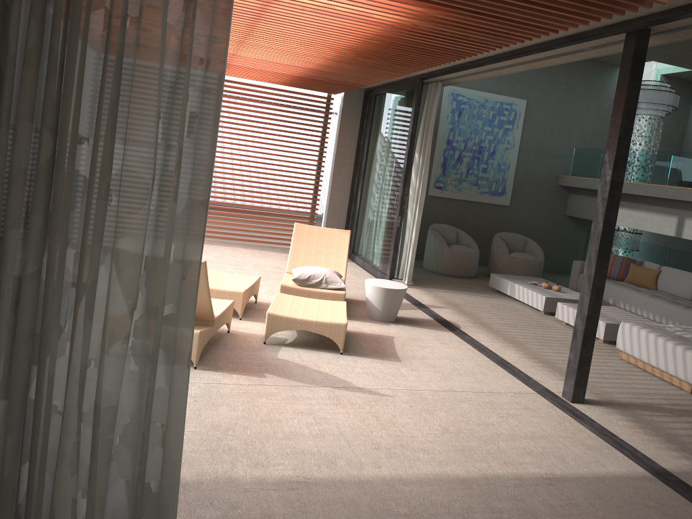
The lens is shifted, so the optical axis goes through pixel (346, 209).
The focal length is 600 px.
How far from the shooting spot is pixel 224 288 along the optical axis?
5.73 metres

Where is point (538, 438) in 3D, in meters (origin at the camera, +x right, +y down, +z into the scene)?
(1.30, 1.54, 4.01)

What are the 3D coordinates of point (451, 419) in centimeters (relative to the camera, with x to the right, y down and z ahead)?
(73, 145, 411)

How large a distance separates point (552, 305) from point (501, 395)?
11.5 feet

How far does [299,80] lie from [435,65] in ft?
11.0

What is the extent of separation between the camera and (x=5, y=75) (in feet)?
5.58

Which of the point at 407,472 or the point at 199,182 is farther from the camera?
the point at 407,472

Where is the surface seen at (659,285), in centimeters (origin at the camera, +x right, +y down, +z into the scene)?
(467, 114, 890)

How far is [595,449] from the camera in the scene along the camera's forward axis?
3969 millimetres

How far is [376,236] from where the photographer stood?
30.1 feet

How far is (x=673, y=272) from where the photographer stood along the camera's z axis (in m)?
8.75

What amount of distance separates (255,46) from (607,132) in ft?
27.1

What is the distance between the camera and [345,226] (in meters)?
10.8

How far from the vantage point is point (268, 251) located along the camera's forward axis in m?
9.94

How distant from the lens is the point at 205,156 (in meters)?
1.85

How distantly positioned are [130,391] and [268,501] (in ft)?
3.92

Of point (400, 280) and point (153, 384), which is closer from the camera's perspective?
point (153, 384)

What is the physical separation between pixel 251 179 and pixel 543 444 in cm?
1108

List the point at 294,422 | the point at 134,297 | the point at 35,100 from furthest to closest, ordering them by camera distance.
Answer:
the point at 294,422 > the point at 134,297 > the point at 35,100

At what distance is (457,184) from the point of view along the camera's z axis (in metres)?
11.2

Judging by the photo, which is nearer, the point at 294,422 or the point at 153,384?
the point at 153,384

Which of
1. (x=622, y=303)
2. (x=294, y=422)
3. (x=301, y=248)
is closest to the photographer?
(x=294, y=422)

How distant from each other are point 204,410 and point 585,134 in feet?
33.8
